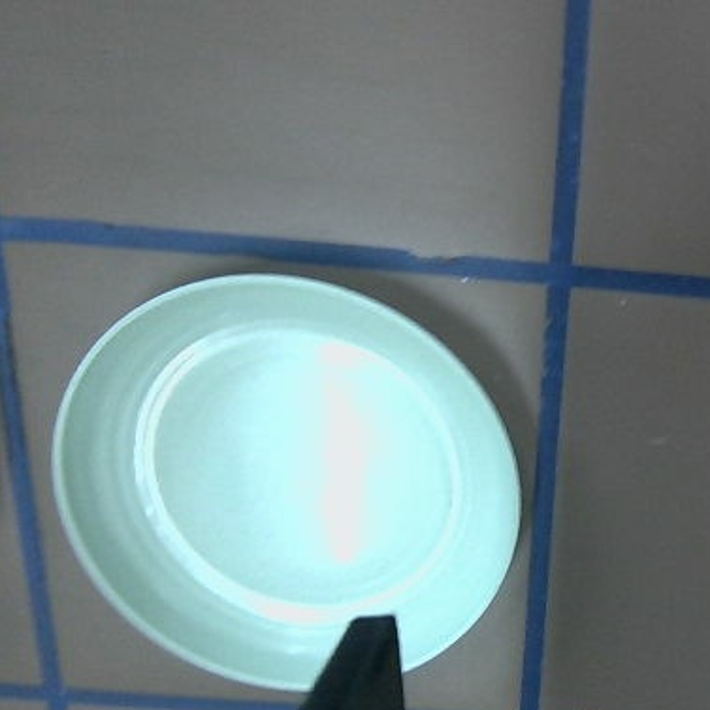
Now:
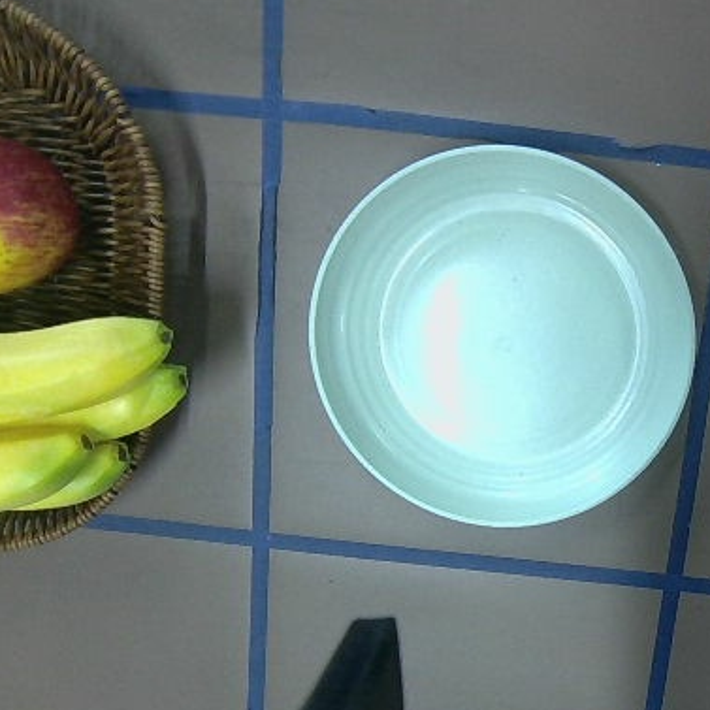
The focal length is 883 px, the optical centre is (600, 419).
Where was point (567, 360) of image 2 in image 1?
[377, 504]
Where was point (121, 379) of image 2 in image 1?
out of view
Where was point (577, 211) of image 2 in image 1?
[367, 341]
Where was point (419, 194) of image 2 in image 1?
[170, 331]
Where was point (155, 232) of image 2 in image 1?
out of view
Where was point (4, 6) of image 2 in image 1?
out of view
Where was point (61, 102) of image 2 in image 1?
out of view
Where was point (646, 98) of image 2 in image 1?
[443, 202]
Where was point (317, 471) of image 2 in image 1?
[107, 624]
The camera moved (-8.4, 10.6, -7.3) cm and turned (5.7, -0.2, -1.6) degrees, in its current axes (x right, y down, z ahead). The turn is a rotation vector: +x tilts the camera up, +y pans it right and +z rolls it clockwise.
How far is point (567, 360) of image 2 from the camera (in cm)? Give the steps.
Same point in image 1: (377, 504)
Lens distortion: small
Without the rotation = (377, 504) rotated by (-5.7, 0.2, 1.6) degrees = (374, 587)
Shift in y = 587 - 360 = 227 px
Pixels from centre = 587 - 419 = 168 px
Depth = (focal length * move down - pixels from centre * move ahead) / shift = (883 * 10.6 - 168 * (-7.3)) / 227 = (9359.8 - (-1226.4)) / 227 = 10586.2 / 227 = 46.6 cm
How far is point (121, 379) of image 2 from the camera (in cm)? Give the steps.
Same point in image 1: out of view, so can't triangulate
Estimated depth: about 39.0 cm
